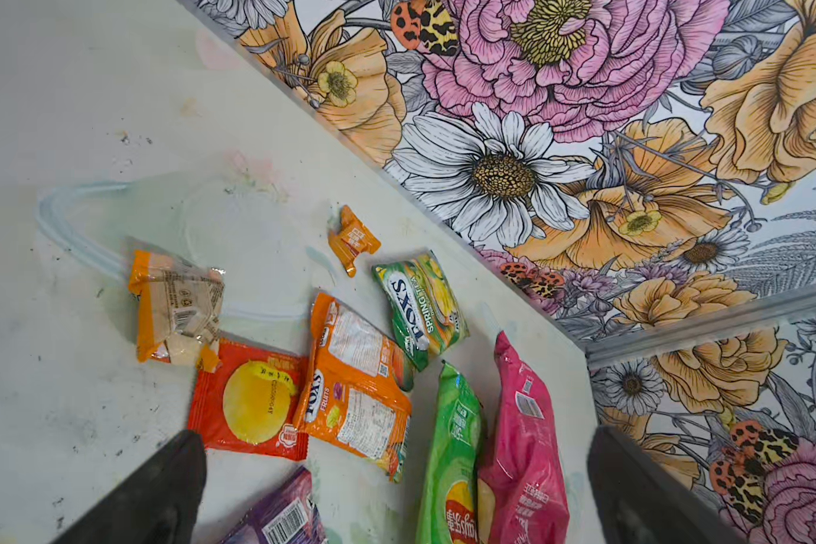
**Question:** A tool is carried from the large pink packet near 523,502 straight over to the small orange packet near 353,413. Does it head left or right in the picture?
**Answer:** left

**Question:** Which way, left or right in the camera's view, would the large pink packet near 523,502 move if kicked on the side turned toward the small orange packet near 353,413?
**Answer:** right

